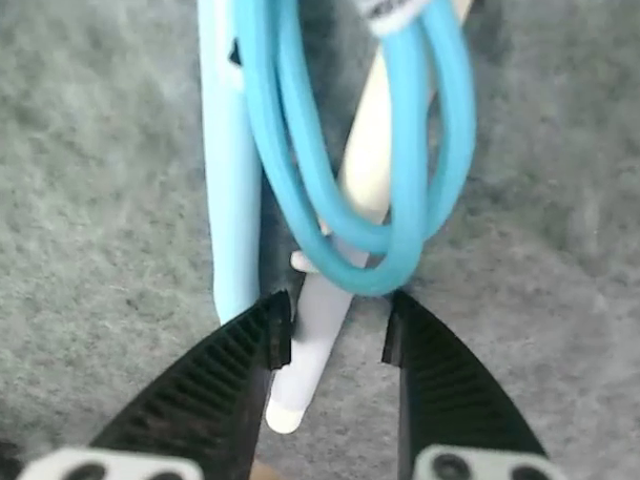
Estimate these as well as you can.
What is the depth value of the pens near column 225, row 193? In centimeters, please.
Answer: approx. 9.9 centimeters
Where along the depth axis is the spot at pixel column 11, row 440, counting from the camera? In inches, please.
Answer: approx. 6.8 inches
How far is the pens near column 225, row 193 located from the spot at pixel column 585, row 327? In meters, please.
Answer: approx. 0.096 meters
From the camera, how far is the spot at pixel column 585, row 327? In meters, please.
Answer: approx. 0.121 meters
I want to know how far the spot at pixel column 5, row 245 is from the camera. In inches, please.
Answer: approx. 4.8 inches
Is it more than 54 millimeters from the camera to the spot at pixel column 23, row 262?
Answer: yes
